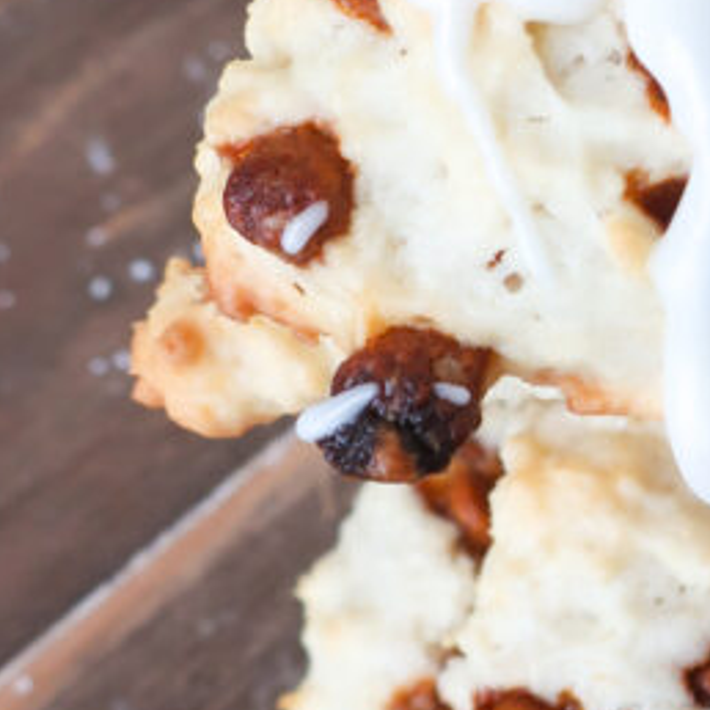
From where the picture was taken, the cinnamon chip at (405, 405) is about 22 centimetres away.
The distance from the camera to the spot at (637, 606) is 24 centimetres.
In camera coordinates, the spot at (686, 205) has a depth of 21 centimetres.
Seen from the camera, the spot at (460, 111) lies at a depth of 22 centimetres.
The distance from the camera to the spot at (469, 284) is 22 centimetres.
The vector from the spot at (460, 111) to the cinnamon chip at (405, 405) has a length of 2 centimetres.
